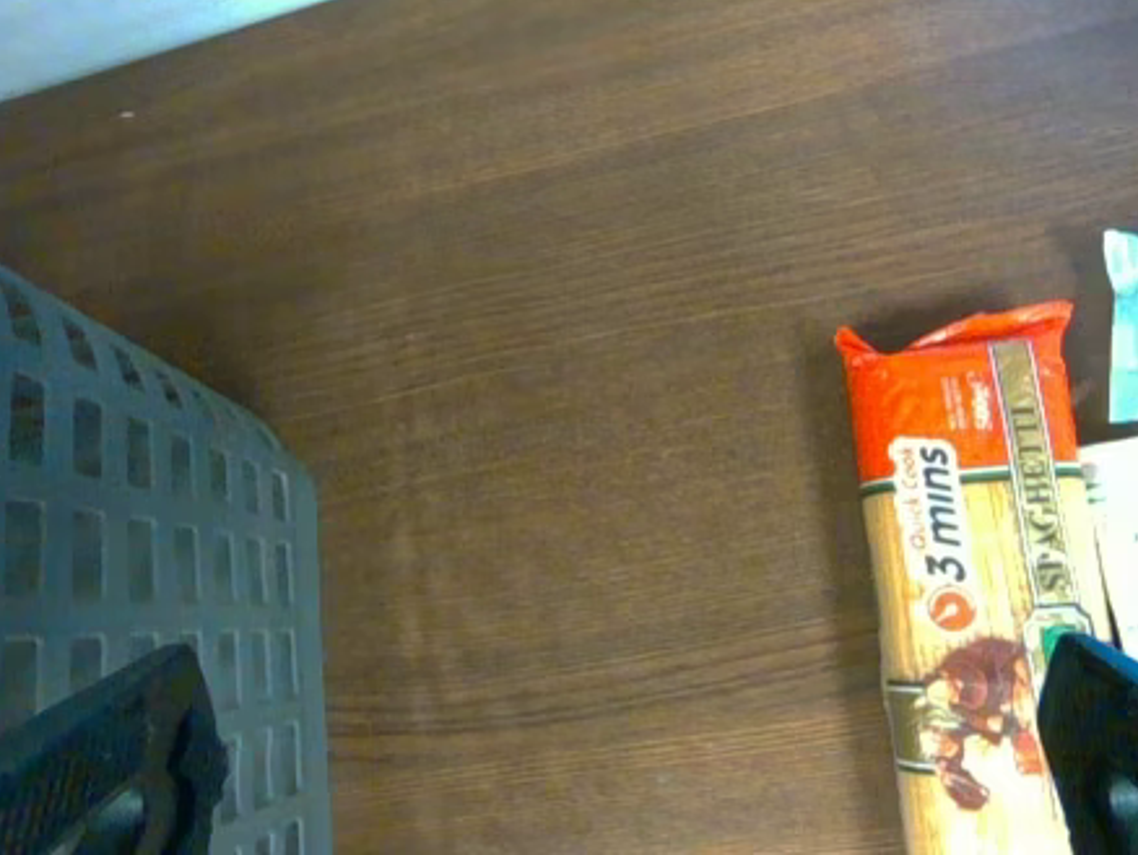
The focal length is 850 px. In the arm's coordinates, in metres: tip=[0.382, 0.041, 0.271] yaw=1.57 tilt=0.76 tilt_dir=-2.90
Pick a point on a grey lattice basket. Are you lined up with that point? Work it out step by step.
Grey lattice basket: pixel (61, 508)
Spot straight below the gripper: (771, 648)
Error right in the image ≈ -0.182 m
Error up in the image ≈ 0.036 m
Image right, in the arm's axes = (cos(yaw), sin(yaw)) = (cos(1.57), sin(1.57)) = (0.001, 1.000)
Image up, in the arm's axes = (-sin(yaw), cos(yaw)) = (-1.000, 0.001)
Move = error right × image right + error up × image up = -0.182 × (0.001, 1.000) + 0.036 × (-1.000, 0.001) = (-0.036, -0.182) m
New position = tip + move = (0.382, 0.041) + (-0.036, -0.182) = (0.346, -0.141) m
Length of the move = √((-0.036)² + (-0.182)²) = 0.186 m
Lined up (within 0.02 m)? 0.186 ≥ 0.02, so no
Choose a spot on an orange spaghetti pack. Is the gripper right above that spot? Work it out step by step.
Orange spaghetti pack: pixel (973, 482)
Spot straight below the gripper: (771, 648)
Error right in the image ≈ 0.081 m
Error up in the image ≈ 0.062 m
Image right, in the arm's axes = (cos(yaw), sin(yaw)) = (cos(1.57), sin(1.57)) = (0.001, 1.000)
Image up, in the arm's axes = (-sin(yaw), cos(yaw)) = (-1.000, 0.001)
Move = error right × image right + error up × image up = 0.081 × (0.001, 1.000) + 0.062 × (-1.000, 0.001) = (-0.062, 0.081) m
New position = tip + move = (0.382, 0.041) + (-0.062, 0.081) = (0.320, 0.122) m
Length of the move = √((-0.062)² + 0.081²) = 0.102 m
Lined up (within 0.02 m)? 0.102 ≥ 0.02, so no
